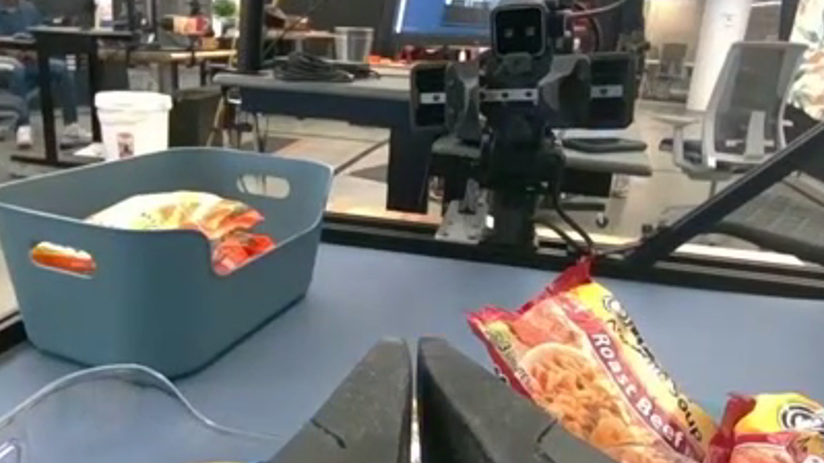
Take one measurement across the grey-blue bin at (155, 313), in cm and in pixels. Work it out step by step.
Physical size ≈ 24.8 cm
Opposite edges: (16, 294), (319, 233)
Size in the image = √((319 - 16)² + (294 - 233)²) = 309 px
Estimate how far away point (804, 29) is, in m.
4.076
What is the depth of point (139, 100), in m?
3.878
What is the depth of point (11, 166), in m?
4.370
